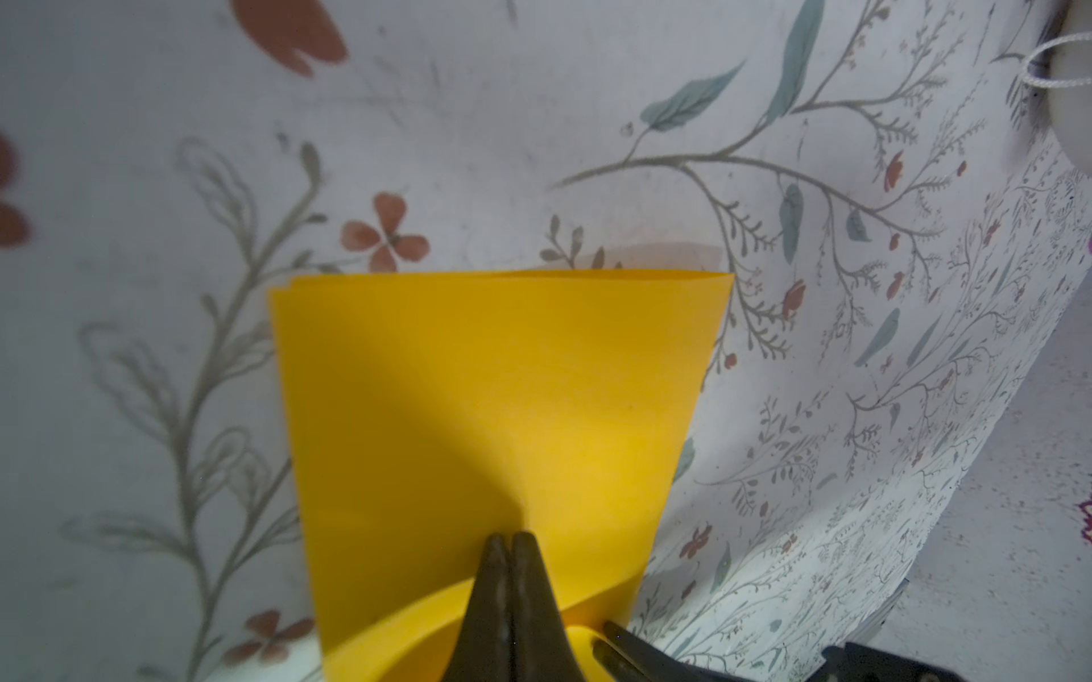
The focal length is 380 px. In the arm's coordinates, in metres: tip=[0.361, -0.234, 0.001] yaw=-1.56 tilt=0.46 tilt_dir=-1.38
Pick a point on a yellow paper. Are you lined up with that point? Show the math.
Yellow paper: pixel (491, 401)
Going straight down, the gripper lands at: (504, 546)
Offset right in the picture ≈ -0.004 m
Offset up in the picture ≈ 0.042 m
Picture right, in the arm's axes = (cos(yaw), sin(yaw)) = (cos(-1.56), sin(-1.56)) = (0.011, -1.000)
Picture up, in the arm's axes = (-sin(yaw), cos(yaw)) = (1.000, 0.011)
Move = offset right × picture right + offset up × picture up = -0.004 × (0.011, -1.000) + 0.042 × (1.000, 0.011) = (0.042, 0.004) m
Goal = tip + move = (0.361, -0.234) + (0.042, 0.004) = (0.403, -0.230) m
Length of the move = √(0.042² + 0.004²) = 0.042 m
Lined up (within 0.02 m)? 0.042 ≥ 0.02, so no
